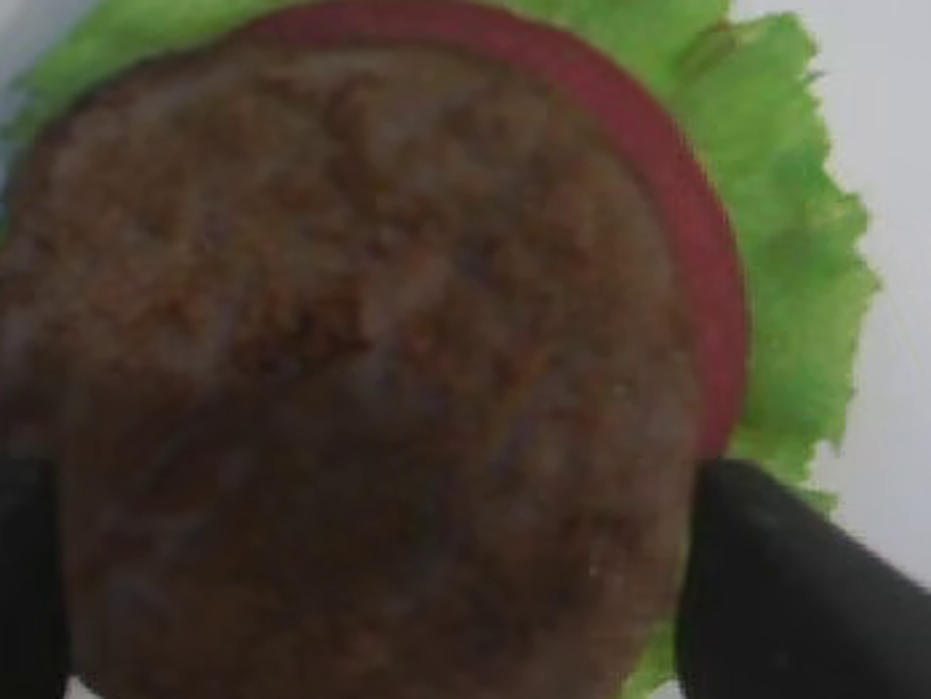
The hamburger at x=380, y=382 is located 3.2 cm from the end effector's fingertips.
